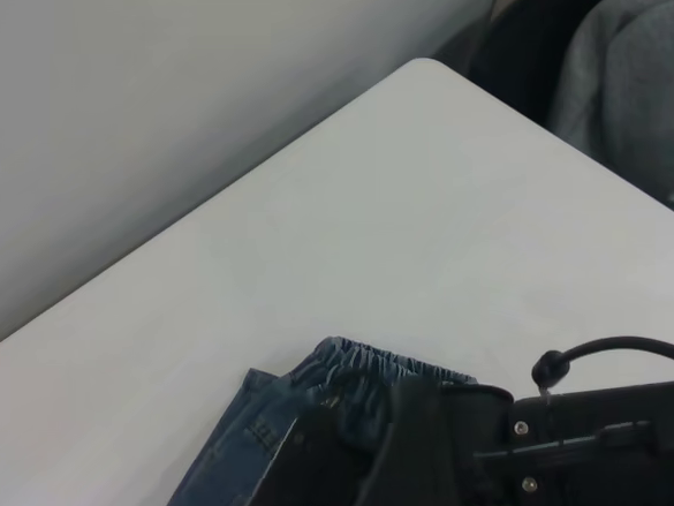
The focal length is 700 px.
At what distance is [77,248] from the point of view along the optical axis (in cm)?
65.1

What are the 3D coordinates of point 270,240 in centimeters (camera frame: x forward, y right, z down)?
(66.6, -6.3, -1.2)

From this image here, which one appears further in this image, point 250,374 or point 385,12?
point 385,12

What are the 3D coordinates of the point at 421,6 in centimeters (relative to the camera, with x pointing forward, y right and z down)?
(89.0, 10.5, -30.8)

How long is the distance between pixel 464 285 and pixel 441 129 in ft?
0.727

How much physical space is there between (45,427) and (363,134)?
433 millimetres

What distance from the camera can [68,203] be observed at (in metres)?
0.609

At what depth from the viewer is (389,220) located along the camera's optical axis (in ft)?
2.279

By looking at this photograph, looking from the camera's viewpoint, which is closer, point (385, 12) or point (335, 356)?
point (335, 356)

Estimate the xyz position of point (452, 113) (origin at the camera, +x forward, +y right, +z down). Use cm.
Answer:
(81.3, 13.2, -16.0)

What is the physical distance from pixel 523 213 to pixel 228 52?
0.327 meters

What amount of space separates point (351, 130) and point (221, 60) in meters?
0.179

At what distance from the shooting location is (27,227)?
0.588 meters

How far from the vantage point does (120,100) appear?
1.919 feet

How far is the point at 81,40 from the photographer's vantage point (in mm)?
522

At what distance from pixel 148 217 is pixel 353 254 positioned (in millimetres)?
208

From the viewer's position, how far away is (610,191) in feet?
2.432

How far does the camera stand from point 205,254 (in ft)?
2.131

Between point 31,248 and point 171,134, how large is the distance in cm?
15.8

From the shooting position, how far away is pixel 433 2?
2.980 feet
